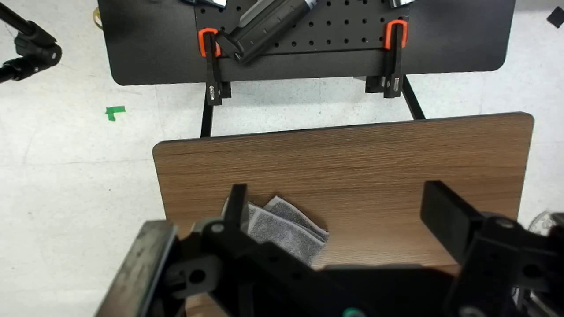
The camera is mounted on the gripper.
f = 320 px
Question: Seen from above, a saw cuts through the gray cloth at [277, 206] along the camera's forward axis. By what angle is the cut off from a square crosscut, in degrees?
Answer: 30

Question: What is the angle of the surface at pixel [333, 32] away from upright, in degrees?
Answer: 90

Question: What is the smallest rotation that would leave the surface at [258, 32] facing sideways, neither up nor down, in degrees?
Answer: 79

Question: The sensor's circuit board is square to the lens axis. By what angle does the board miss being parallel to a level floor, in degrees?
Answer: 18

